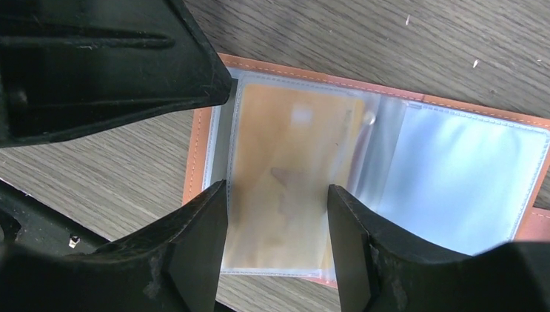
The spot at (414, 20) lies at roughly 13.5 cm from the camera.
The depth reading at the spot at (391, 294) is 6.2 cm.
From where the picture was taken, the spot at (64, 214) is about 18.7 cm away.
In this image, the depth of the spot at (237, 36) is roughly 14.8 cm.
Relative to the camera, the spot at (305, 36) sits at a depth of 14.4 cm.
